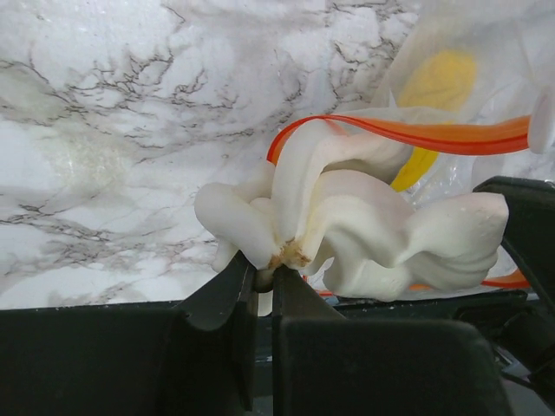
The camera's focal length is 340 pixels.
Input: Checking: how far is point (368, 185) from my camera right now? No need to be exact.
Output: 13cm.
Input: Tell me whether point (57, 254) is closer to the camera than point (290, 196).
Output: no
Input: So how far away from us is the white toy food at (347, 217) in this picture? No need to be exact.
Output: The white toy food at (347, 217) sits about 13cm away.
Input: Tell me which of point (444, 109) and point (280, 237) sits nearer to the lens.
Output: Point (280, 237) is closer to the camera.
